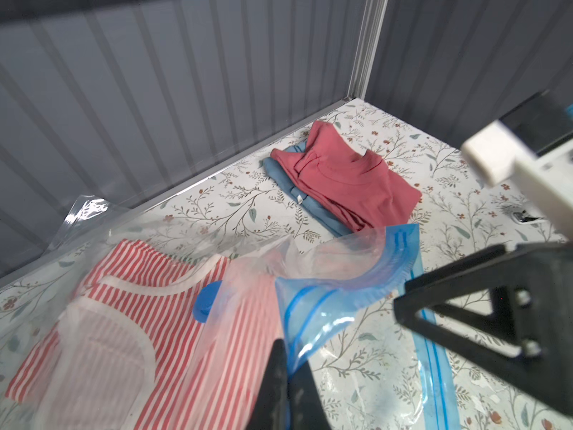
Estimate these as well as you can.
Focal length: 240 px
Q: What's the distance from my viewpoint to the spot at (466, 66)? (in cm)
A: 51.5 cm
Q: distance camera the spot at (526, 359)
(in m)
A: 0.105 m
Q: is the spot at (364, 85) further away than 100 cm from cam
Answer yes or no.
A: No
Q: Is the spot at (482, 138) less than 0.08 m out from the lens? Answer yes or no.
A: No
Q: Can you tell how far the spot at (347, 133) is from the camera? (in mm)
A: 597 mm
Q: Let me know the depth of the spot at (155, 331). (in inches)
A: 12.0 in
